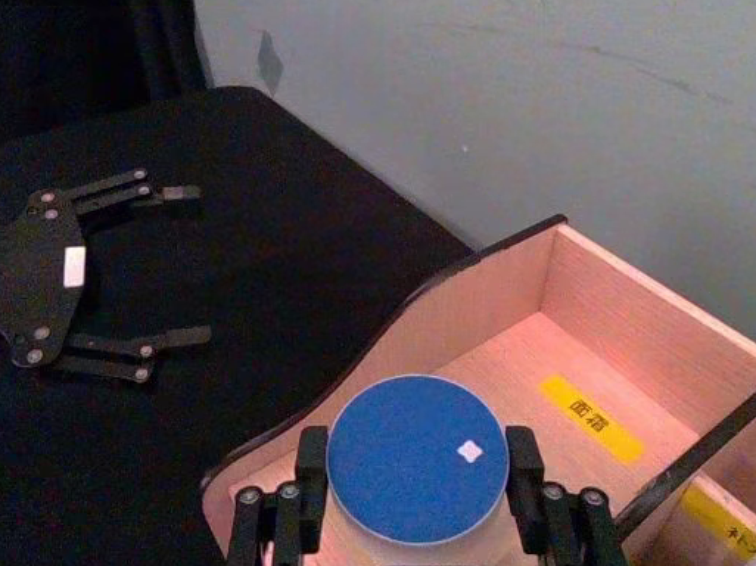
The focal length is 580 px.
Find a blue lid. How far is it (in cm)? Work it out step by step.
Position in the image: (417, 460)
Endpoints: (327, 460), (507, 460)
Size in the image = 507 - 327 = 180 px
Physical size ≈ 4.7 cm
Distance from the camera = focal length · physical size / size in the image = 580 · 4.7 / 180 = 15.1 cm
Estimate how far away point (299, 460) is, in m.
0.147
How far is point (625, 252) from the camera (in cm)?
35.7
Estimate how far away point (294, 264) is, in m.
0.465
